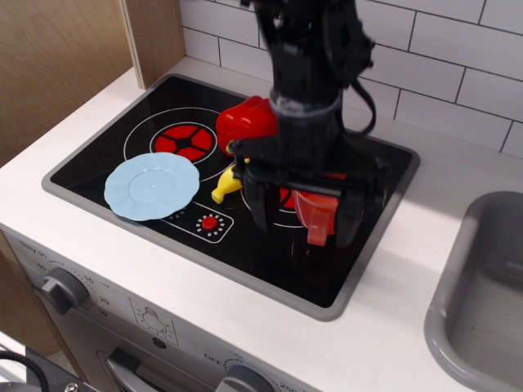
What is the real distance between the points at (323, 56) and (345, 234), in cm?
12.4
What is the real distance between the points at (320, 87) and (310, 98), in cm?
0.7
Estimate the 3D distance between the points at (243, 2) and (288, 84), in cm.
7.9
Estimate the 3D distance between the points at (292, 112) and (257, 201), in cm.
8.3
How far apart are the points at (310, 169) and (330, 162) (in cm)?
1.4
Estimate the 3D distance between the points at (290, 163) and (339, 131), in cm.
4.4
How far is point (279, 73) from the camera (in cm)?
26.3
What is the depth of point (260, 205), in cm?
33.2
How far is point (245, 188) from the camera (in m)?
0.325
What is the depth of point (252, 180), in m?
0.319
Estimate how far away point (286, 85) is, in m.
0.265
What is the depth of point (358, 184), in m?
0.302
